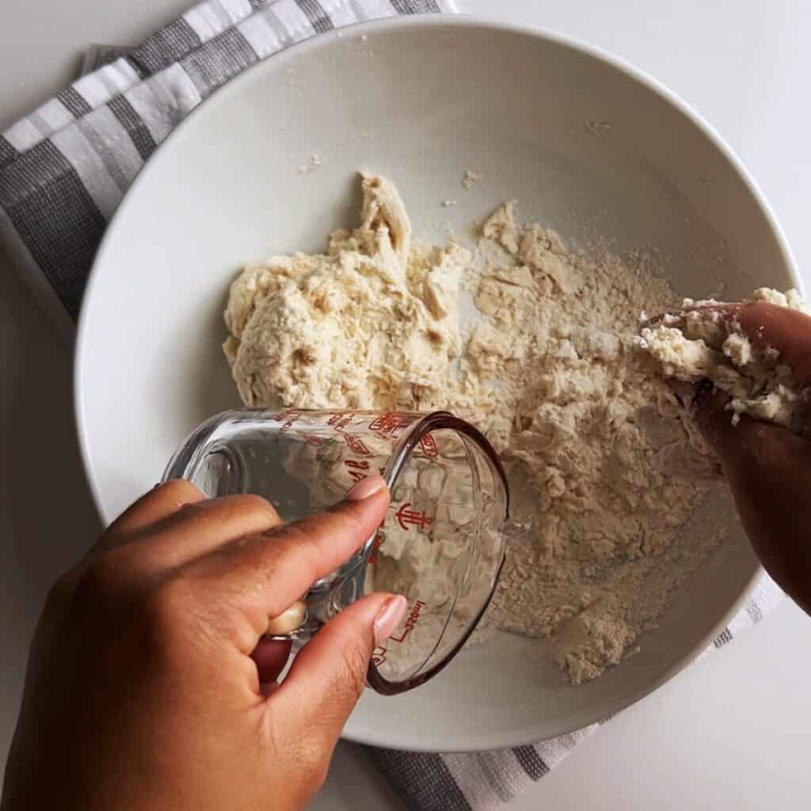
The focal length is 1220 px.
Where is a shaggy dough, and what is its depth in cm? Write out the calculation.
Position in the image: (505, 390)
Endpoints: (331, 244), (683, 576)
Apparent size = √((683 - 331)² + (576 - 244)²) = 484 px
Real size ≈ 18.9 cm
Distance from the camera = focal length · real size / apparent size = 1220 · 18.9 / 484 = 47.6 cm
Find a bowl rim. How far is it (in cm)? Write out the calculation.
Position in the image: (413, 25)
Endpoints: (289, 47), (675, 672)
Apparent size = √((675 - 289)² + (672 - 47)²) = 735 px
Real size ≈ 27.3 cm
Distance from the camera = focal length · real size / apparent size = 1220 · 27.3 / 735 = 45.3 cm
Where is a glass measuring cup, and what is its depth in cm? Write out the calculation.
Position in the image: (412, 531)
Endpoints: (225, 412), (490, 597)
Apparent size = √((490 - 225)² + (597 - 412)²) = 323 px
Real size ≈ 10.9 cm
Distance from the camera = focal length · real size / apparent size = 1220 · 10.9 / 323 = 41.2 cm
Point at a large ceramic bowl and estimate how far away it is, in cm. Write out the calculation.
Position in the image: (428, 147)
Endpoints: (275, 57), (678, 670)
Apparent size = √((678 - 275)² + (670 - 57)²) = 734 px
Real size ≈ 28.6 cm
Distance from the camera = focal length · real size / apparent size = 1220 · 28.6 / 734 = 47.5 cm
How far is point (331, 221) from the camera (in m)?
0.50
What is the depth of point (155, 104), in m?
0.48
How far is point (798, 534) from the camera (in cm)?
36.1
